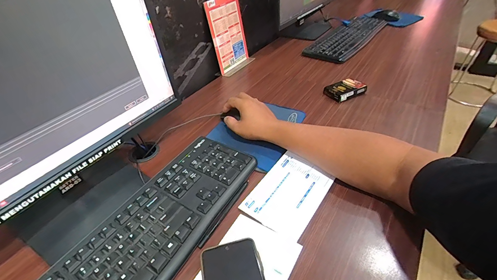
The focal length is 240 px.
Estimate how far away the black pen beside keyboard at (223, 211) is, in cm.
40.7
